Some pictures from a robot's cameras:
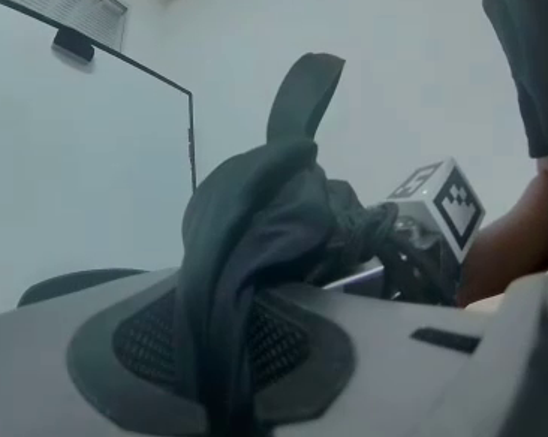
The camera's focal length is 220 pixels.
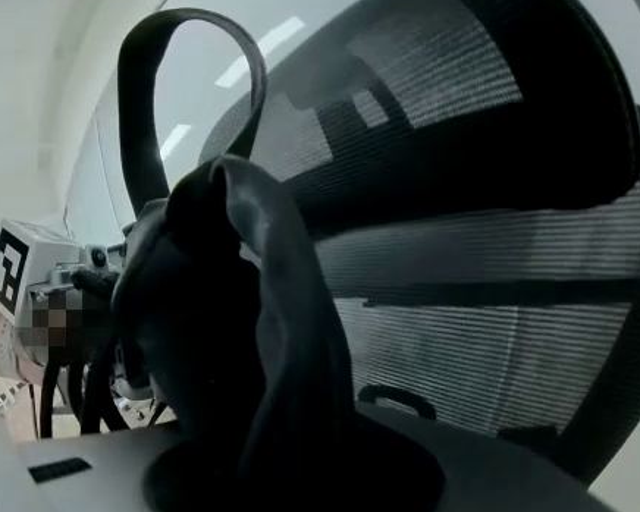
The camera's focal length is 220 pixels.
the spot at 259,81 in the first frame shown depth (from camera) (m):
0.92
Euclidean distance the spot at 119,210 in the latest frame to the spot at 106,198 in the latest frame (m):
0.28
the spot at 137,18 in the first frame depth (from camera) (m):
0.81
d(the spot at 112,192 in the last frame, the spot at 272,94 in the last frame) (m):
1.97
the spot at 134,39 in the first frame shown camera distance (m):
0.82
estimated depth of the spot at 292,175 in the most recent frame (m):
0.24
